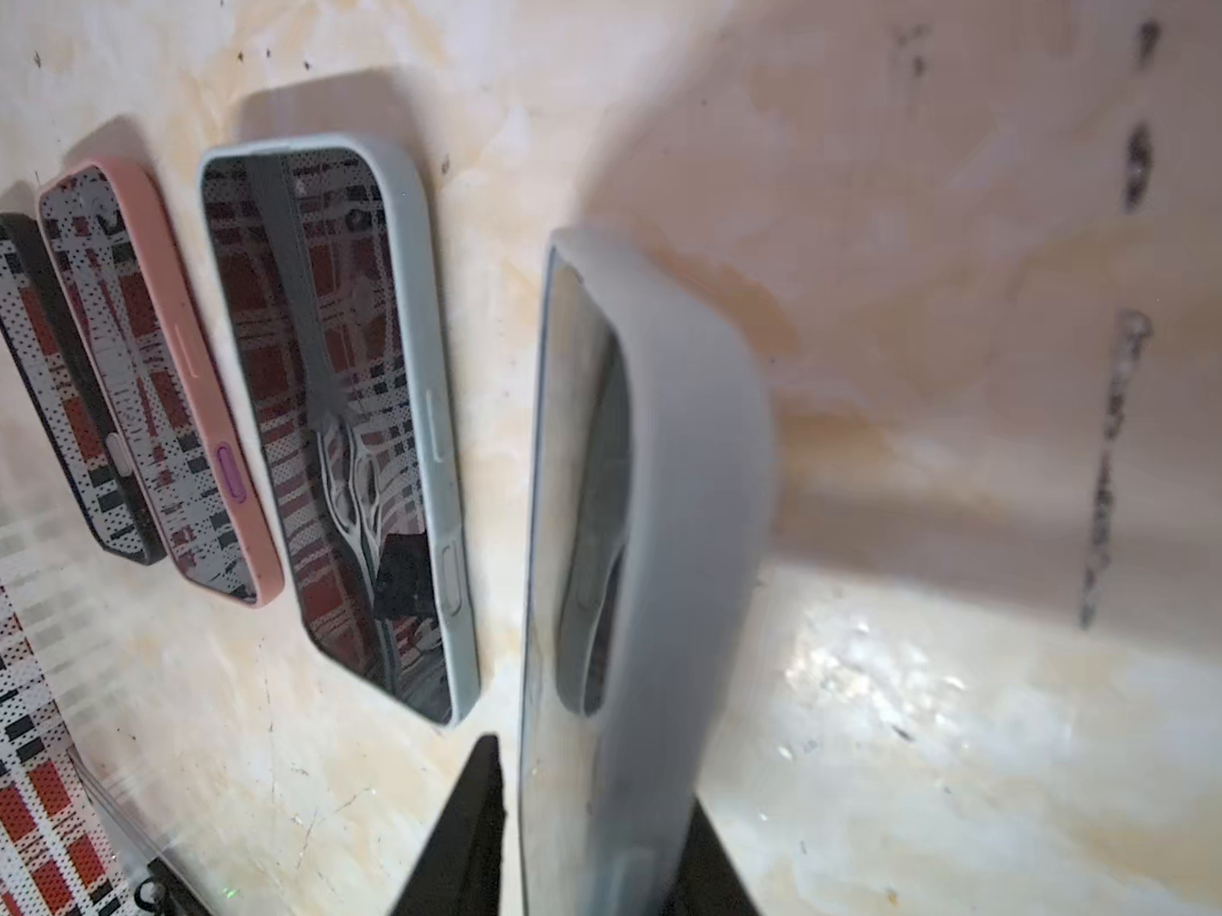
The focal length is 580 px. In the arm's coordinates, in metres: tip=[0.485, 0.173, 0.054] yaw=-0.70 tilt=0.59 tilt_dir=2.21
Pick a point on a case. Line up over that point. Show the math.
Case: at (3, 246)
Spot straight below the gripper: (655, 633)
Gap right in the picture ≈ -0.286 m
Gap up in the picture ≈ 0.073 m
Picture right, in the arm's axes = (cos(yaw), sin(yaw)) = (cos(-0.70), sin(-0.70)) = (0.765, -0.644)
Picture up, in the arm's axes = (-sin(yaw), cos(yaw)) = (0.644, 0.765)
Move = gap right × picture right + gap up × picture up = -0.286 × (0.765, -0.644) + 0.073 × (0.644, 0.765) = (-0.172, 0.240) m
Goal = tip + move = (0.485, 0.173) + (-0.172, 0.240) = (0.313, 0.413) m
Length of the move = √((-0.172)² + 0.240²) = 0.295 m
Lined up already (within 0.02 m)? 0.295 ≥ 0.02, so no
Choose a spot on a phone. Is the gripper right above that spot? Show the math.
Phone: at (106, 225)
Spot straight below the gripper: (655, 633)
Gap right in the picture ≈ -0.188 m
Gap up in the picture ≈ 0.079 m
Picture right, in the arm's axes = (cos(yaw), sin(yaw)) = (cos(-0.70), sin(-0.70)) = (0.765, -0.644)
Picture up, in the arm's axes = (-sin(yaw), cos(yaw)) = (0.644, 0.765)
Move = gap right × picture right + gap up × picture up = -0.188 × (0.765, -0.644) + 0.079 × (0.644, 0.765) = (-0.093, 0.182) m
Goal = tip + move = (0.485, 0.173) + (-0.093, 0.182) = (0.392, 0.355) m
Length of the move = √((-0.093)² + 0.182²) = 0.204 m
Lined up (within 0.02 m)? 0.204 ≥ 0.02, so no
